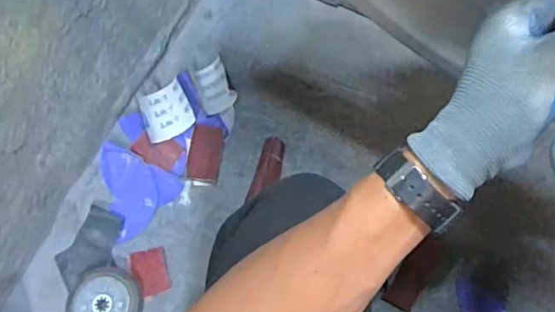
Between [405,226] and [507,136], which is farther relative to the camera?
[405,226]

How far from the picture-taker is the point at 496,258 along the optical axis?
83.0cm

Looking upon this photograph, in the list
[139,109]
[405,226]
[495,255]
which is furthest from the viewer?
[139,109]

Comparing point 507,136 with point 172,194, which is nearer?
point 507,136

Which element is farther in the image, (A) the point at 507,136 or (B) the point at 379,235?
(B) the point at 379,235

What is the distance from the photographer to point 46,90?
2.399ft

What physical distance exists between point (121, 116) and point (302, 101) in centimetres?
30.4

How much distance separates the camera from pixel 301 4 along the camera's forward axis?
3.189 feet

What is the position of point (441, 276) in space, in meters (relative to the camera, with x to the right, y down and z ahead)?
(0.259, 0.189, 0.839)

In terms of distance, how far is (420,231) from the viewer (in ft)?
1.17

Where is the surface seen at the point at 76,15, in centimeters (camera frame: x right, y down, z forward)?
(-26.0, -18.5, 71.7)

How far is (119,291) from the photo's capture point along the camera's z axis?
85.4 cm

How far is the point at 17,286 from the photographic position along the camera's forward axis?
0.86 metres

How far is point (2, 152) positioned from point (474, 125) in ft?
1.99

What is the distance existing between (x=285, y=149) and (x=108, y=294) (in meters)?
0.35

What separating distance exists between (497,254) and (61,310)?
679mm

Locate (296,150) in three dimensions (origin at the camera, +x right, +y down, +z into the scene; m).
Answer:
(0.036, -0.012, 0.920)

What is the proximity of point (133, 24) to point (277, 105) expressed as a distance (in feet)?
0.88

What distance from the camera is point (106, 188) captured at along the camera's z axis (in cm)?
89.4

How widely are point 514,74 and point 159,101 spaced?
2.330 ft

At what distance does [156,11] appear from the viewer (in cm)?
87.7

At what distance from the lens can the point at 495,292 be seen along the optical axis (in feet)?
2.73

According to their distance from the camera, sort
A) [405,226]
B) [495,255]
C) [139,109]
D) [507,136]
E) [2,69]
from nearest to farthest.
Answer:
[507,136] → [405,226] → [2,69] → [495,255] → [139,109]
